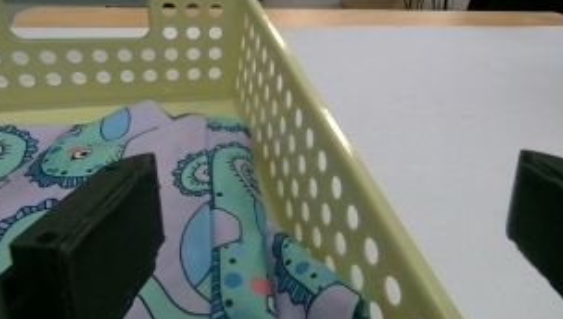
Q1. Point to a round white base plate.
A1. no round white base plate visible

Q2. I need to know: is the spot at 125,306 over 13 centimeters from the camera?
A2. nope

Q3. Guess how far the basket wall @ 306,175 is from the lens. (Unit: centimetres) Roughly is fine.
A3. approx. 19 centimeters

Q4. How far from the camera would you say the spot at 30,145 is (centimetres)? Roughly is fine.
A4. approx. 23 centimeters

